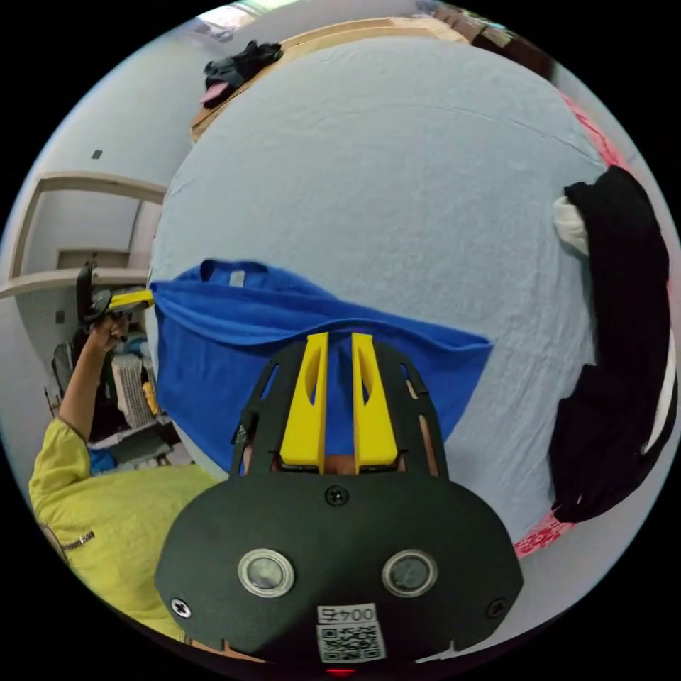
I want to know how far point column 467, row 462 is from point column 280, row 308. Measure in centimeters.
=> As the crow flies, point column 467, row 462 to point column 280, row 308 is 34.9 centimeters.
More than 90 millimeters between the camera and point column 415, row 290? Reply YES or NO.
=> YES.
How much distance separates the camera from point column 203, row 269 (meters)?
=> From the viewpoint of this photo, point column 203, row 269 is 0.328 meters away.
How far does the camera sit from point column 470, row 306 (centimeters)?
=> The estimated depth of point column 470, row 306 from the camera is 19.9 centimeters.
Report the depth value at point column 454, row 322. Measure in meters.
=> Point column 454, row 322 is at a depth of 0.209 meters.
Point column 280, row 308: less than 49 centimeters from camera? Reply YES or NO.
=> YES.
